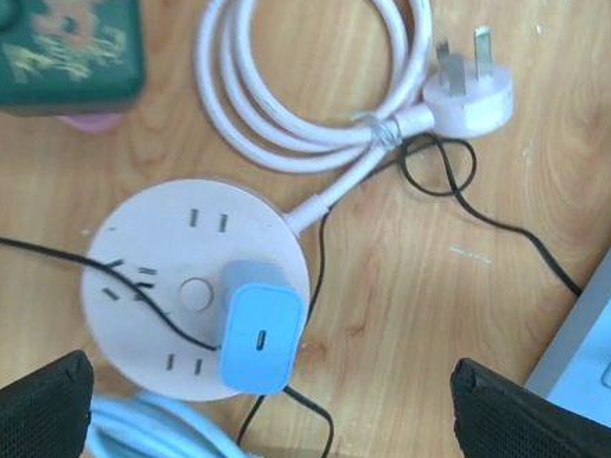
Slicing the image top to bottom at a point between the round white socket hub near (196, 224) and the plug near (471, 85), would the plug near (471, 85) be in the right or left half?
right
If the round white socket hub near (196, 224) is tapped gently on its left side as the camera sees it, so it shifts a bit, are the plug near (471, 85) and the round white socket hub near (196, 224) further apart or closer together afterwards?
closer together
For a grab at the centre of this view, which way would the grab be too far relative to the dark green box near (49, 9), right or left?
right
With a dark bar growing down from the image's top, would the round white socket hub near (196, 224) stay uncovered longer than the plug near (471, 85)?
yes
